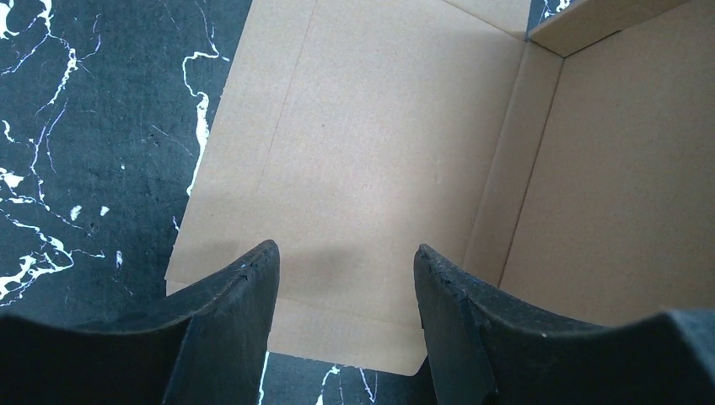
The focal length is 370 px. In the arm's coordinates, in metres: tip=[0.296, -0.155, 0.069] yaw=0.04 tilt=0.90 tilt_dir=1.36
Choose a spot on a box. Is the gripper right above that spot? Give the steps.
Box: pixel (416, 130)
Spot straight below the gripper: (318, 237)
Gap right in the picture ≈ 0.059 m
Gap up in the picture ≈ 0.062 m
Picture right, in the arm's axes = (cos(yaw), sin(yaw)) = (cos(0.04), sin(0.04)) = (0.999, 0.040)
Picture up, in the arm's axes = (-sin(yaw), cos(yaw)) = (-0.040, 0.999)
Move = gap right · picture right + gap up · picture up = 0.059 · (0.999, 0.040) + 0.062 · (-0.040, 0.999) = (0.056, 0.064) m
Goal = tip + move = (0.296, -0.155) + (0.056, 0.064) = (0.352, -0.091) m
Distance to move = √(0.056² + 0.064²) = 0.085 m
Lined up (within 0.02 m)? 0.085 ≥ 0.02, so no
